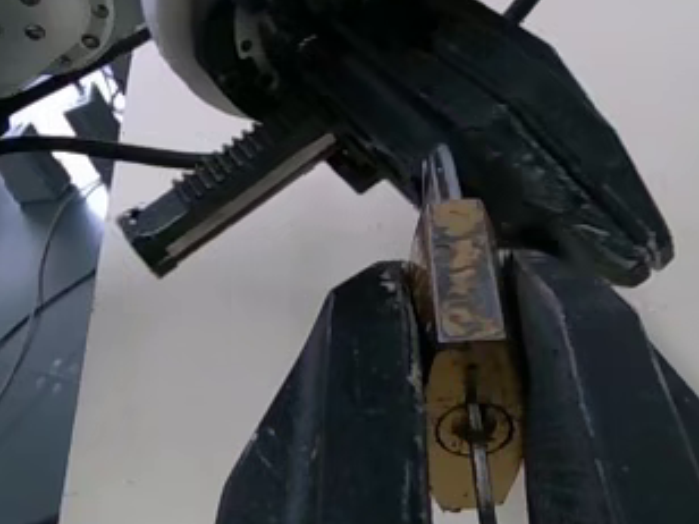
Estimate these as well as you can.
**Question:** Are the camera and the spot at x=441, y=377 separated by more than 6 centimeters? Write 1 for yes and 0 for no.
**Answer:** 1

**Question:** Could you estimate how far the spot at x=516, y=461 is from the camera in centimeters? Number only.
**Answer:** 8.9

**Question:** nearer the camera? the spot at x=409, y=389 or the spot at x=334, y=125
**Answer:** spot at x=409, y=389

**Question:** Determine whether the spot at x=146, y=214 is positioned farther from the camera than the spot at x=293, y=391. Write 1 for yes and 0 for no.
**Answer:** 1

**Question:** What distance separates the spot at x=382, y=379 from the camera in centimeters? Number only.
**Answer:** 7.3

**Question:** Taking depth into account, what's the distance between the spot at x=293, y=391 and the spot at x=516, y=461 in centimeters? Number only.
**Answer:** 2.7

